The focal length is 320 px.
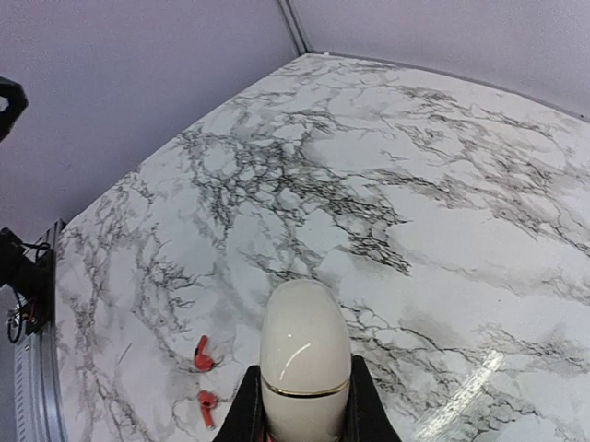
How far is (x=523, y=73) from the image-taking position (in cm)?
33.5

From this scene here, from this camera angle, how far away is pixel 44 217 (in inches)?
22.98

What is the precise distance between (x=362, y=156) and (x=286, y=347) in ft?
1.043

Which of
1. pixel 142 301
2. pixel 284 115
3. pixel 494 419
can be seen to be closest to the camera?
pixel 494 419

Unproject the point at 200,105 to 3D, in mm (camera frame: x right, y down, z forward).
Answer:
(-201, -263, 687)

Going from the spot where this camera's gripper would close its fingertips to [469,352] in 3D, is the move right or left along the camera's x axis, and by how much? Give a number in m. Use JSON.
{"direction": "right", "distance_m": 0.127}

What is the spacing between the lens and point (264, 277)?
0.296 metres

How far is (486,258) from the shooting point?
224mm

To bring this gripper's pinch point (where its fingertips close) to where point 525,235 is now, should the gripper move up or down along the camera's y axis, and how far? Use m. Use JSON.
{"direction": "up", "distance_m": 0.038}

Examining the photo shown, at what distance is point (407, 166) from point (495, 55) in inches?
10.21

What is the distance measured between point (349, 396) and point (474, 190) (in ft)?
0.877

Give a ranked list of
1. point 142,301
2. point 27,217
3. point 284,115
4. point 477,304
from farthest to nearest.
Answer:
point 27,217 > point 284,115 > point 142,301 > point 477,304

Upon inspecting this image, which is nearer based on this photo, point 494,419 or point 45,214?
point 494,419

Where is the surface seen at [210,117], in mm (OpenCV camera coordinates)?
(-157, -209, 618)

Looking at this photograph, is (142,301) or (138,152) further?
(138,152)

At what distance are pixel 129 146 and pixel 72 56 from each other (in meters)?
0.242

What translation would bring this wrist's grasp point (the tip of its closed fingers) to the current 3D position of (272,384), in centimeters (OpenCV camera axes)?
(-0.5, -1.0, -2.1)

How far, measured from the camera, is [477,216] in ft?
0.826

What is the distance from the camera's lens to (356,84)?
49.4cm

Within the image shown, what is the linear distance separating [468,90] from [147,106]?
0.618 meters

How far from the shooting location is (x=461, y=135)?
0.327m

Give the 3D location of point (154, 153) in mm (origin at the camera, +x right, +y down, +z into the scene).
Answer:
(-274, -136, 609)

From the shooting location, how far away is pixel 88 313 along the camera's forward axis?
1.162ft

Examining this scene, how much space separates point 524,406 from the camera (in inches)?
5.56

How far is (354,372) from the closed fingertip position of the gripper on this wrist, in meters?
0.023

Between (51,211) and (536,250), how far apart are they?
841 mm

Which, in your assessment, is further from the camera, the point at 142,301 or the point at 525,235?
the point at 142,301
